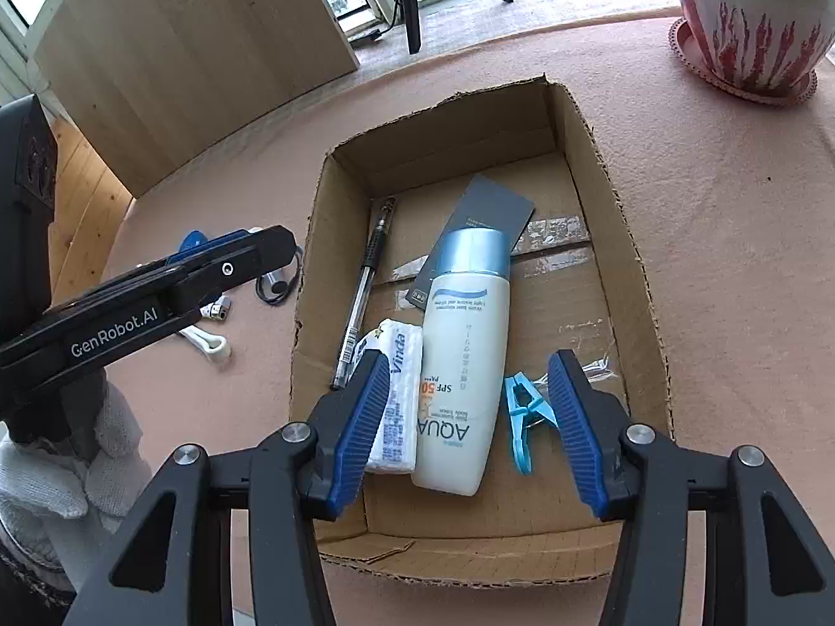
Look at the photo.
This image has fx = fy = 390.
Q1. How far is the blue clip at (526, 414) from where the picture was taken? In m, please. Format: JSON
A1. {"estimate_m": 0.175}

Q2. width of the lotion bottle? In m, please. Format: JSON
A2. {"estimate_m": 0.041}

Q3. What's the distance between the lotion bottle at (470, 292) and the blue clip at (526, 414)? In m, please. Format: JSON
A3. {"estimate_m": 0.068}

